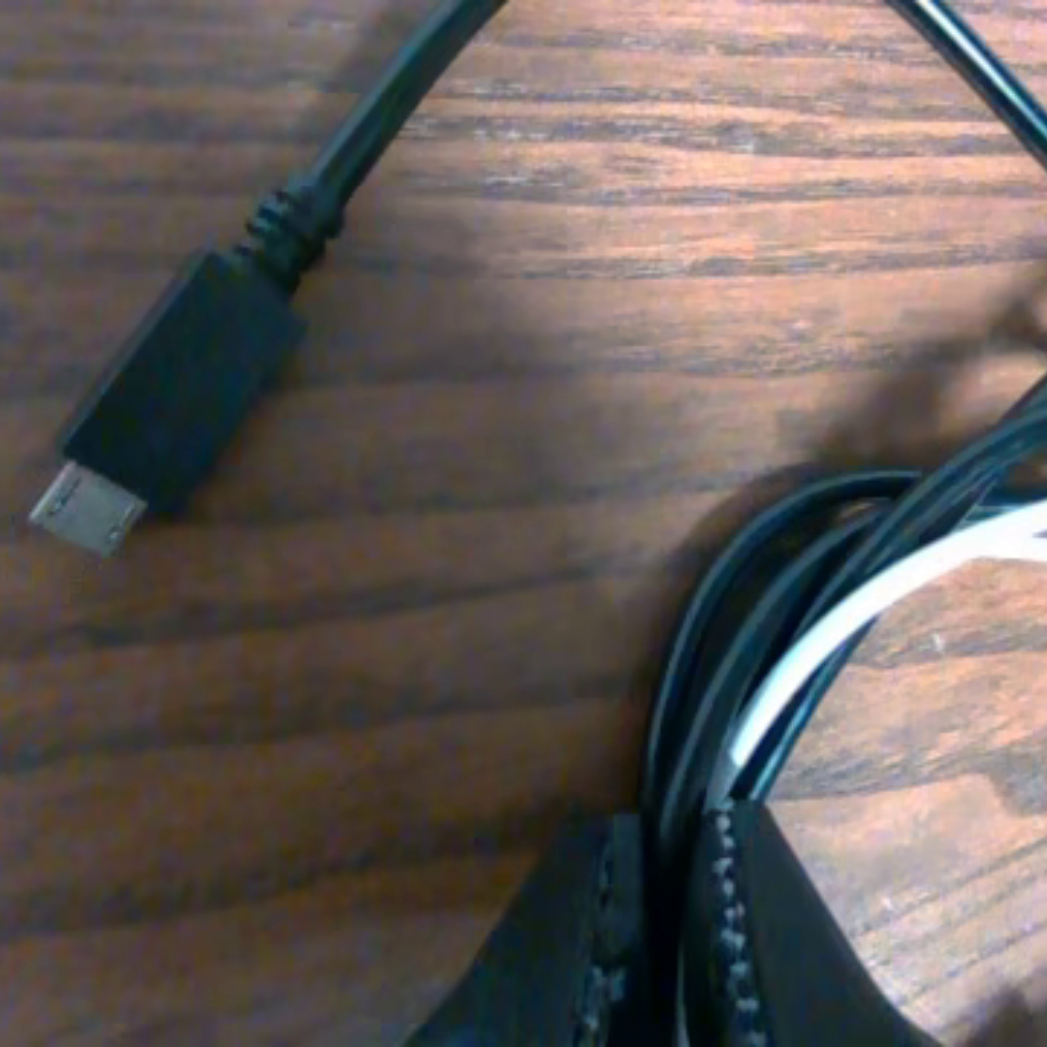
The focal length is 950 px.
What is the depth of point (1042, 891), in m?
0.123
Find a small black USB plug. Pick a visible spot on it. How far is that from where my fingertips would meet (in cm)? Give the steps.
Where the fingertips would meet: pixel (656, 858), depth ≈ 9.5 cm
Small black USB plug: pixel (158, 417), depth ≈ 8.4 cm
Forward = object depth - fingertip depth = 8.4 - 9.5 = -1.1 cm
Right of the fingertips ≈ -4.4 cm
Down from the fingertips ≈ -4.3 cm
Total distance = sqrt(forward^2 + right^2 + down^2) = sqrt((-1.1)^2 + (-4.4)^2 + (-4.3)^2) = 6.2 cm
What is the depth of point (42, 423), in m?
0.083
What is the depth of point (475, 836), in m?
0.096
